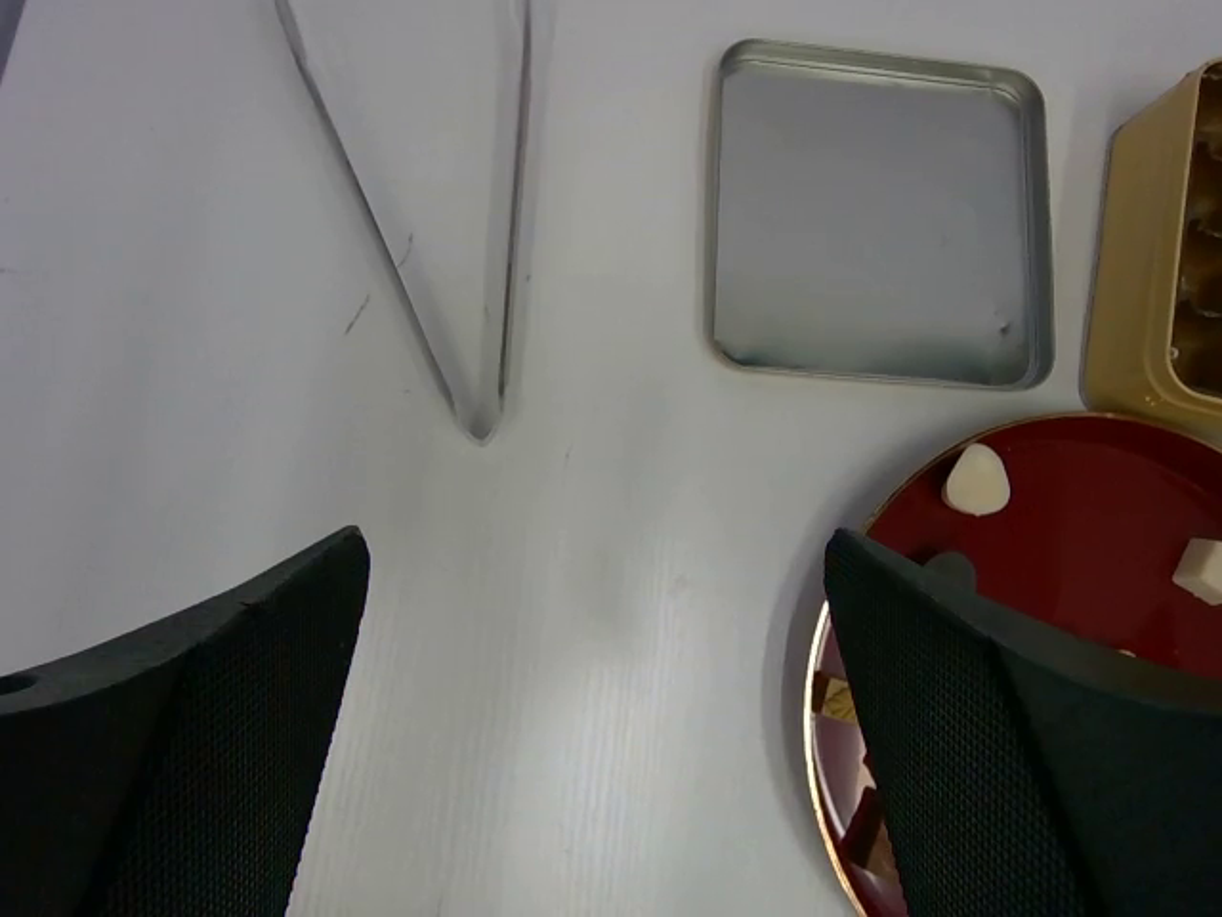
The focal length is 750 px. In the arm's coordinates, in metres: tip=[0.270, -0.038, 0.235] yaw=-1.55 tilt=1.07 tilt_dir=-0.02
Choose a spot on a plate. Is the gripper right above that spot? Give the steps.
Plate: pixel (1114, 491)
Spot straight below the gripper: (564, 585)
Error right in the image ~ 0.290 m
Error up in the image ~ 0.048 m
Image right, in the arm's axes = (cos(yaw), sin(yaw)) = (cos(-1.55), sin(-1.55)) = (0.021, -1.000)
Image up, in the arm's axes = (-sin(yaw), cos(yaw)) = (1.000, 0.021)
Move = error right * image right + error up * image up = 0.290 * (0.021, -1.000) + 0.048 * (1.000, 0.021) = (0.054, -0.289) m
Goal = tip + move = (0.270, -0.038) + (0.054, -0.289) = (0.324, -0.327) m
Distance to move = sqrt(0.054**2 + (-0.289)**2) = 0.294 m
Lined up (within 0.02 m)? 0.294 >= 0.02, so no
